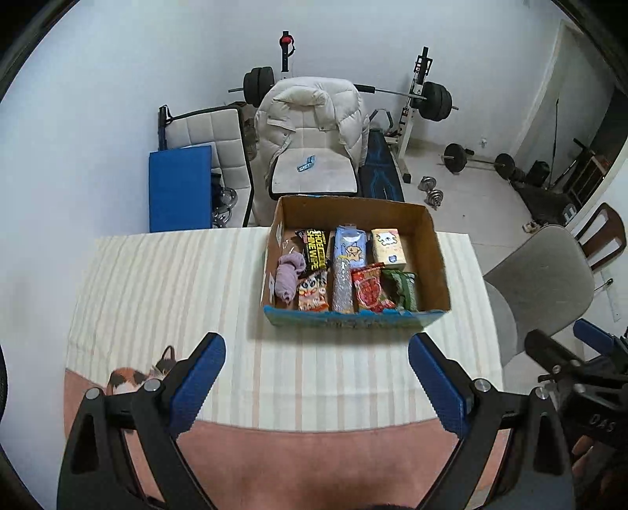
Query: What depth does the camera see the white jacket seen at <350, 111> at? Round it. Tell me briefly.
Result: From the lens, the white jacket seen at <350, 111> is about 1.00 m away.
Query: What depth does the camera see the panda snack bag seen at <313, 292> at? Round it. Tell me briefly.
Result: From the lens, the panda snack bag seen at <313, 292> is about 0.44 m away.
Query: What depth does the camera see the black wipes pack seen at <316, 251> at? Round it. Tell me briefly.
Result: From the lens, the black wipes pack seen at <316, 251> is about 0.51 m away.
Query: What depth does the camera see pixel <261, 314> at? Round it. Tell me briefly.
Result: From the lens, pixel <261, 314> is about 0.47 m away.
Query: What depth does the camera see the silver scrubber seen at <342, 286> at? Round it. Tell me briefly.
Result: From the lens, the silver scrubber seen at <342, 286> is about 0.45 m away.
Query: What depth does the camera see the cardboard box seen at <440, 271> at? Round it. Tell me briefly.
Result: From the lens, the cardboard box seen at <440, 271> is about 0.41 m away.
